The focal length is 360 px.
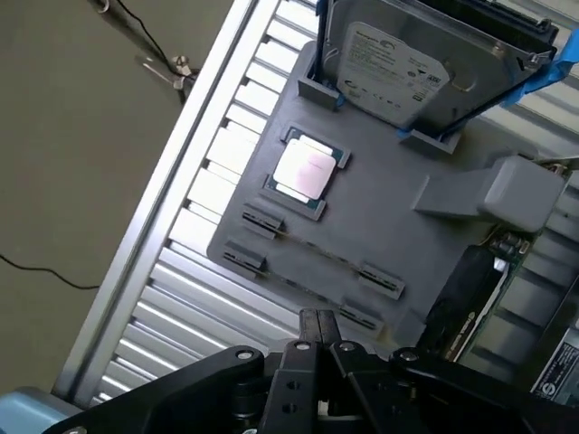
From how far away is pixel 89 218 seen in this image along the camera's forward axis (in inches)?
48.23

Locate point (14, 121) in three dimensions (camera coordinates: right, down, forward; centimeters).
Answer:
(-96.1, -35.0, 123.5)

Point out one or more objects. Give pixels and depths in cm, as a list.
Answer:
- hard drive [390, 63]: 20.1 cm
- square silver processor chip [306, 169]: 28.8 cm

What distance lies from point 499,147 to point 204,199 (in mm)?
256

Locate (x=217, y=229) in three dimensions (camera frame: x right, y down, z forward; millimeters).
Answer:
(-62, 7, 311)

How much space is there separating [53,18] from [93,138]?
0.433 metres

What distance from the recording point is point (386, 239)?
0.302 meters

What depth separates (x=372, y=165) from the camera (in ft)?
0.983

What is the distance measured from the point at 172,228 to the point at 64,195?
1.136 metres

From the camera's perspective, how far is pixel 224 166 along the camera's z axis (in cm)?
31.5

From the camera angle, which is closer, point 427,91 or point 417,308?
point 427,91

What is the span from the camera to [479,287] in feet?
0.753

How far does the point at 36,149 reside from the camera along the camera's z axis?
1232 millimetres

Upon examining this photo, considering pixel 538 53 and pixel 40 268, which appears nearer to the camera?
pixel 538 53

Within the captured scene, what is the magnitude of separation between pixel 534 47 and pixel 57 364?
1571 mm

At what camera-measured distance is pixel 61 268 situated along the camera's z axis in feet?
4.084

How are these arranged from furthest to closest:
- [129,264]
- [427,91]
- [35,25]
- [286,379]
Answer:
[35,25], [129,264], [427,91], [286,379]

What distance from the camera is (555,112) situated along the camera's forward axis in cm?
30.0
